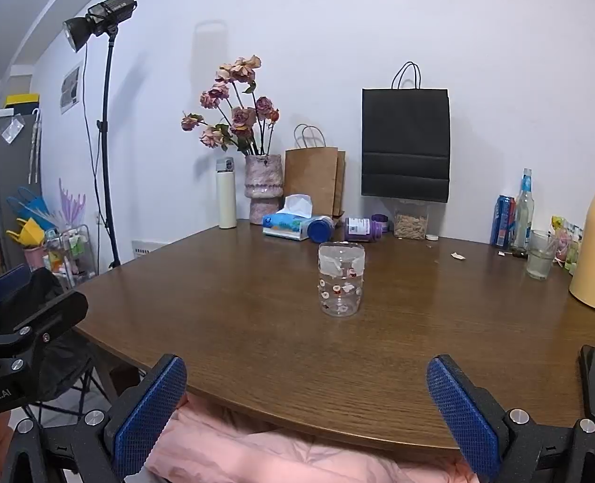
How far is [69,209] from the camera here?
1.68 m

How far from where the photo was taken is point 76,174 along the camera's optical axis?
61.10 inches

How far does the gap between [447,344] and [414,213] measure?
55.2cm

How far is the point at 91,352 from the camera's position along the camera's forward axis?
44.2cm

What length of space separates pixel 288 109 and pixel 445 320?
0.86 m

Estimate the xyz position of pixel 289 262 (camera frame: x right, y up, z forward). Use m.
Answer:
(-0.016, -0.045, 0.619)

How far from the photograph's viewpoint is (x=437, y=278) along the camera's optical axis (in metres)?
0.53

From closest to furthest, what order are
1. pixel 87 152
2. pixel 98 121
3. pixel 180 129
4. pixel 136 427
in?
pixel 136 427 → pixel 98 121 → pixel 180 129 → pixel 87 152

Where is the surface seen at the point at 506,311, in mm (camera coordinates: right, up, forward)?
(354, -110, 387)

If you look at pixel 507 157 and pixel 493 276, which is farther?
pixel 507 157

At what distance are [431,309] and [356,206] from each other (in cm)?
58.9

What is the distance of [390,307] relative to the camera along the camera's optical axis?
1.386 feet

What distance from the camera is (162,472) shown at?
0.619ft

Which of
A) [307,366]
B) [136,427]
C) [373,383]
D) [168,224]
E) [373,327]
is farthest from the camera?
[168,224]

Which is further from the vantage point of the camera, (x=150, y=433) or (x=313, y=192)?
(x=313, y=192)

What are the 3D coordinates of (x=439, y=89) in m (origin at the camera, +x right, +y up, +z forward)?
(0.377, 0.425, 0.642)

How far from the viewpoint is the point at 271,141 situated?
1007mm

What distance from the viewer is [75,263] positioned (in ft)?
5.12

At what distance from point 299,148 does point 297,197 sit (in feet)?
0.70

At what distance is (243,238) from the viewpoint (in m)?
0.81

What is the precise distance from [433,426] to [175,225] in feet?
4.32

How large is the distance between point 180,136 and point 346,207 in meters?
0.79

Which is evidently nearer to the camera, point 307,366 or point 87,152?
point 307,366
